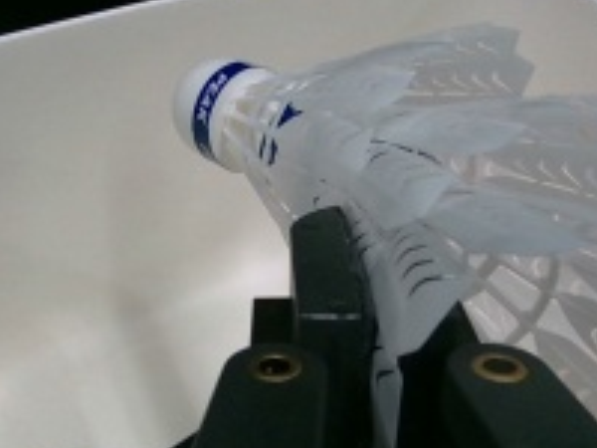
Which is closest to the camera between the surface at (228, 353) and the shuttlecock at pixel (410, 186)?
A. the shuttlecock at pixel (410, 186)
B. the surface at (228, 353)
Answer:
A. the shuttlecock at pixel (410, 186)
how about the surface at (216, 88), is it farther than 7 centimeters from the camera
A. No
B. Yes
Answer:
B. Yes
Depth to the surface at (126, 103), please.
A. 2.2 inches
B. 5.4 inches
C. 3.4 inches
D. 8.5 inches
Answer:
D. 8.5 inches
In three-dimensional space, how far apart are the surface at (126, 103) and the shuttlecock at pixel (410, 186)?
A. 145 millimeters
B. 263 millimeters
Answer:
A. 145 millimeters
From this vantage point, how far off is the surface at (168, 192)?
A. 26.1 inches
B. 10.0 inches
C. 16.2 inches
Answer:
B. 10.0 inches
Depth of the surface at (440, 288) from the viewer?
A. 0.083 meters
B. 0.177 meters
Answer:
A. 0.083 meters
